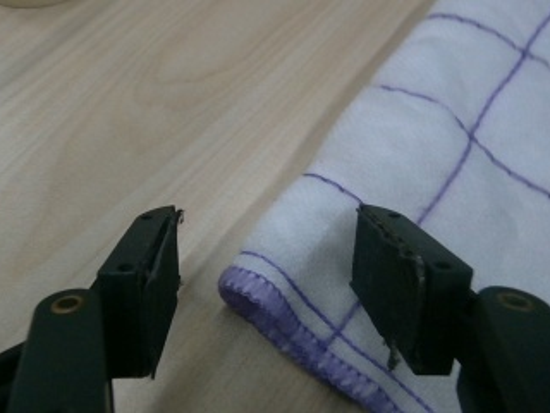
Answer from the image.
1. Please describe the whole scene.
Two dark gripper fingers reach in from the bottom of the view, over a light wood-grain surface. A white cloth with purple lines and a purple stitched edge lies on the right, with its corner between the fingers. A small part of a pale object shows at the top left corner.
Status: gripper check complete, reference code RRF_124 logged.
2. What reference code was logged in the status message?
The logged reference code is RRF_124.
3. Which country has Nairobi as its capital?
Nairobi is the capital of Kenya.
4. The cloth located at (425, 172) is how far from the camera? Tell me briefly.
Along the camera's viewing axis, the cloth located at (425, 172) is 12.9 centimetres out.
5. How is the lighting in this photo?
Rather dim and soft.
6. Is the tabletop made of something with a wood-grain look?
Yes, it has a wood grain.
